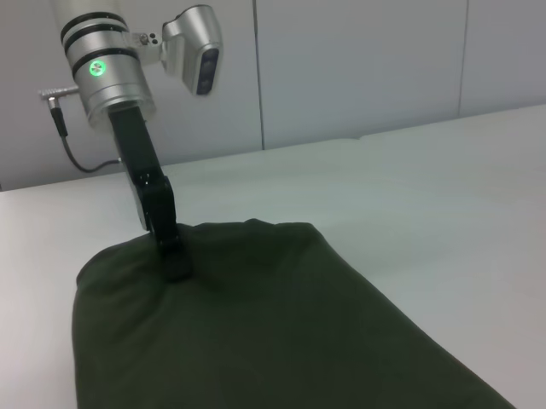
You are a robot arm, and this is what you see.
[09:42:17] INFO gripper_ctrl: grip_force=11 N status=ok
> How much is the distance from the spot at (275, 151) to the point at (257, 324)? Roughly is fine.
48 cm
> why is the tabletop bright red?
the tabletop isn't red, it's white.
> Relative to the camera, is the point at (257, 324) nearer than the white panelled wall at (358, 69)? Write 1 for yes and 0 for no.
1
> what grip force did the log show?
the log showed a grip force of 11 N.
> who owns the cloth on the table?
can't tell from the photo
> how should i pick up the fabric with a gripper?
pinch a raised fold or an edge and lift slowly so it doesn't slip or snag.
